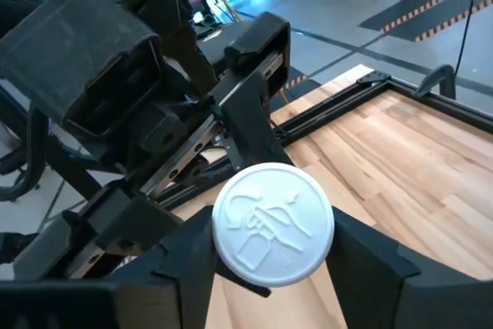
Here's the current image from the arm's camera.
Let's figure out how wide the white cap is. Roughly is fine.
=> 36 millimetres
